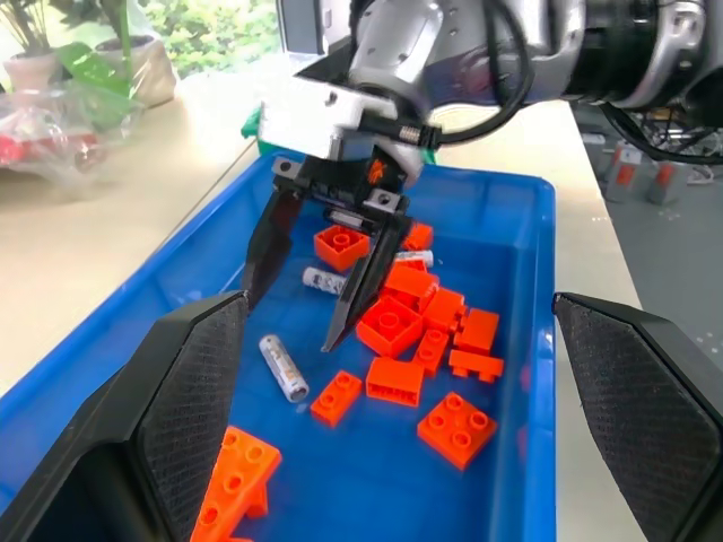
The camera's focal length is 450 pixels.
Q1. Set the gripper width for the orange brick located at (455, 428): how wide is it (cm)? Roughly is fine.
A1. 3 centimetres.

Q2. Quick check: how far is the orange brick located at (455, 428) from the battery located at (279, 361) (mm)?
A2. 104 millimetres.

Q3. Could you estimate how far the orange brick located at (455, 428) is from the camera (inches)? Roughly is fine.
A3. 9 inches.

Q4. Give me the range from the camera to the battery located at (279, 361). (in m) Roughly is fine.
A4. 0.26 metres.

